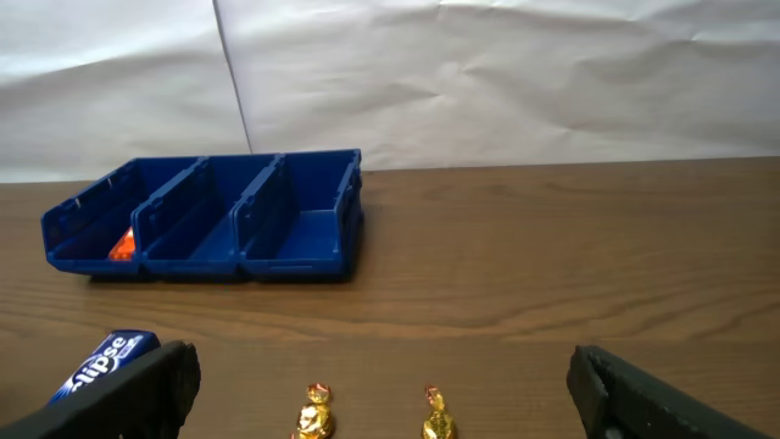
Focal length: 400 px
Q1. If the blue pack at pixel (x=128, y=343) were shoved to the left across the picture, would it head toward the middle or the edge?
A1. the edge

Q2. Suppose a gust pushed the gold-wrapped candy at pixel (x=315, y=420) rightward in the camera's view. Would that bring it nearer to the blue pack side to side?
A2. no

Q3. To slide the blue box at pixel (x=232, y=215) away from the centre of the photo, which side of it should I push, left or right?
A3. right

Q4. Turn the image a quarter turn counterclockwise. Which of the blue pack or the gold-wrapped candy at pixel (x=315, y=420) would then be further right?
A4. the gold-wrapped candy

